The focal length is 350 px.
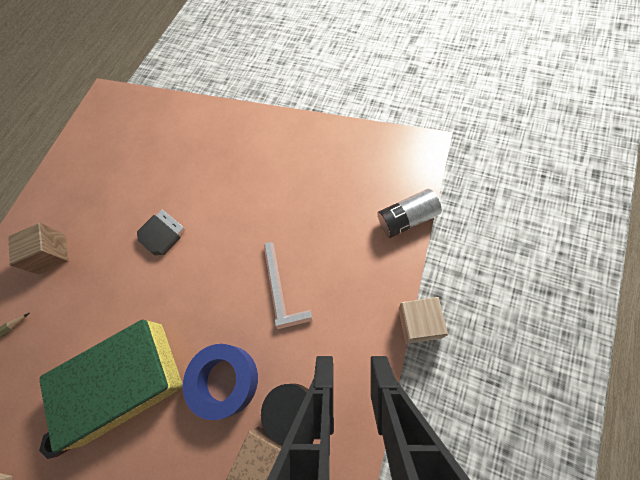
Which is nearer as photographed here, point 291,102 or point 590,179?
point 590,179

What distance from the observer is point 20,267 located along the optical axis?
1.088 ft

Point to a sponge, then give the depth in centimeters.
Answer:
(108,385), 27.2 centimeters

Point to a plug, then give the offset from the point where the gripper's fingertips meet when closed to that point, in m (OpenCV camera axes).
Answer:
(160, 233), offset (-0.170, -0.065, 0.190)

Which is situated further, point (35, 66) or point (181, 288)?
point (35, 66)

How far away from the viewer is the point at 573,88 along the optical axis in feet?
1.164

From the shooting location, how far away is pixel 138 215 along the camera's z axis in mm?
364

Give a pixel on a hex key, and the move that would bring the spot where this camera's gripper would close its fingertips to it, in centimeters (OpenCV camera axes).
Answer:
(278, 294), offset (-5.0, -1.1, 15.4)

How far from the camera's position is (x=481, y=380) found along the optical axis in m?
0.268

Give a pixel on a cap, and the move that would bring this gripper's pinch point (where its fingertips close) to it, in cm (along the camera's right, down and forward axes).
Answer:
(281, 410), offset (-4.2, 6.7, 10.7)

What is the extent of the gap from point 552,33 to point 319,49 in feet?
0.854

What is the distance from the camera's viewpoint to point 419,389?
10.68 inches

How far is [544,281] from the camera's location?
0.289 meters

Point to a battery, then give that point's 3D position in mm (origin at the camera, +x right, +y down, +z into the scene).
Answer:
(409, 212), at (77, -24, 298)

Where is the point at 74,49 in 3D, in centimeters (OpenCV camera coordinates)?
(-117.7, -91.3, 166.8)

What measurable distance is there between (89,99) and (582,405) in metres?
0.596

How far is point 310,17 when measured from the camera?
446 mm

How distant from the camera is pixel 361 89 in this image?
1.282ft

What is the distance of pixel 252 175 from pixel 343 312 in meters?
0.171

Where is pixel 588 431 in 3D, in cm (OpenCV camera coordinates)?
(19.1, 13.6, 24.7)

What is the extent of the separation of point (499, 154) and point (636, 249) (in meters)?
0.988

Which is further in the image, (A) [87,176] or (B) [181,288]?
(A) [87,176]

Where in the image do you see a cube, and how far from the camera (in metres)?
(422, 320), 0.260 metres
